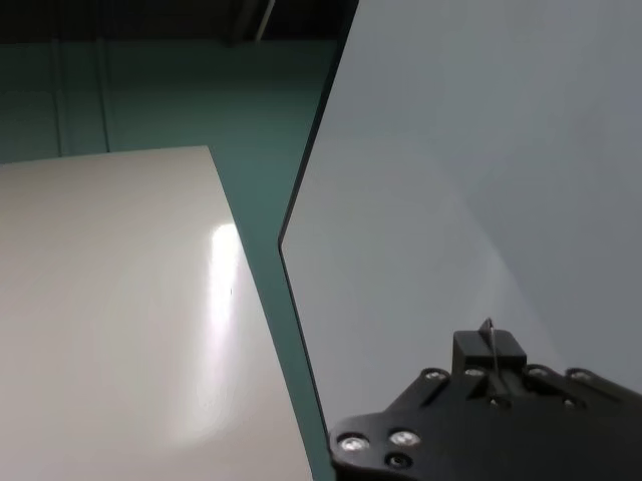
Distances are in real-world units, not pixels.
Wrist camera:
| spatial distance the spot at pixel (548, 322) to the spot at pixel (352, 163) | 1.1 feet |
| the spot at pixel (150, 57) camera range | 7.2 feet |
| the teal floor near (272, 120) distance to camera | 7.2 feet |
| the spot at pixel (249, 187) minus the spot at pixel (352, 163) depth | 4.5 feet |
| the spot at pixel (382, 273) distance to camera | 2.0 feet |
